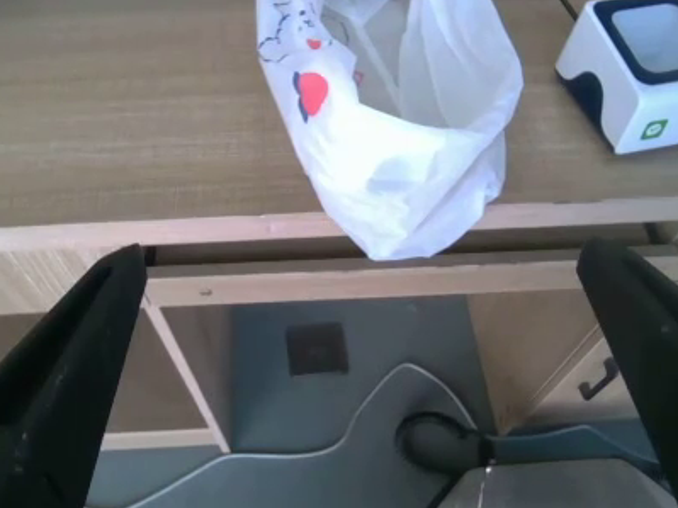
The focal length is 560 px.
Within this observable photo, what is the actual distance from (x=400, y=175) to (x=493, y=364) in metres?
0.784

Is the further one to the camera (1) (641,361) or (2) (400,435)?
(2) (400,435)

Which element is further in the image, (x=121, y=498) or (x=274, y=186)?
(x=121, y=498)

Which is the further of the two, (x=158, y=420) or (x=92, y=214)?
(x=158, y=420)

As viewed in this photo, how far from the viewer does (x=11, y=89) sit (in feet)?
1.576

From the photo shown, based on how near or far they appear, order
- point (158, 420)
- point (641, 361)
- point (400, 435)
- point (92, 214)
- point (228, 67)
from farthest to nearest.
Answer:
point (400, 435) → point (158, 420) → point (228, 67) → point (92, 214) → point (641, 361)

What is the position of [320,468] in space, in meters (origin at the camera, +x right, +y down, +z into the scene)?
(-0.034, 0.381, 0.979)

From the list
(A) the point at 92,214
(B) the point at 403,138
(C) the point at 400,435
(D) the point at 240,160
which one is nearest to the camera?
(B) the point at 403,138

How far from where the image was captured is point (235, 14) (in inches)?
21.88

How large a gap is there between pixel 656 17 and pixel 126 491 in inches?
38.79

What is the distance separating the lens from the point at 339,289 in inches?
20.90

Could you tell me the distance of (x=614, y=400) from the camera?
928mm

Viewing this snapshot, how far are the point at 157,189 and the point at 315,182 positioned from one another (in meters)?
0.136

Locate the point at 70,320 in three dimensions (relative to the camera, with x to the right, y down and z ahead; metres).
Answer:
(-0.049, 0.012, 0.098)

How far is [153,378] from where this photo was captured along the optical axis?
0.957 m

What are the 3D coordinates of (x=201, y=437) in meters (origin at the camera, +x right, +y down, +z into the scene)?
(-0.241, 0.321, 0.954)

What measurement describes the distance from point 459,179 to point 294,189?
12.2cm

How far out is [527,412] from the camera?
0.902 metres

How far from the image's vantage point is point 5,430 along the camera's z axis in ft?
0.243

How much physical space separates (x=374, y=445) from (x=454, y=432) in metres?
0.149

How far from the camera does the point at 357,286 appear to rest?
527 millimetres

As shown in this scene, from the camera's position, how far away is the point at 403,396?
106.0 cm

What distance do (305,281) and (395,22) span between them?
26.0cm
